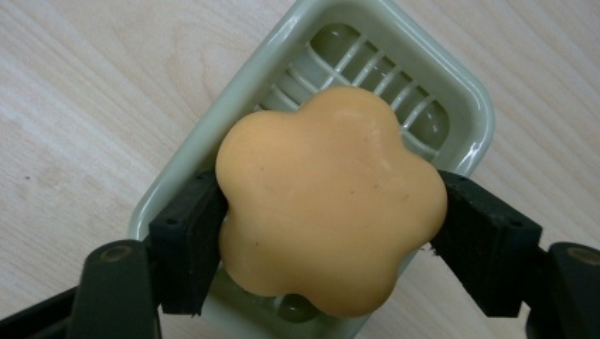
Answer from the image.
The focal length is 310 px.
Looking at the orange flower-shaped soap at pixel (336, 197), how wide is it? I'd estimate 2.1 inches.
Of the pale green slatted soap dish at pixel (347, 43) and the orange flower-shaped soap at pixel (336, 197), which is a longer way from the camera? The pale green slatted soap dish is more distant.
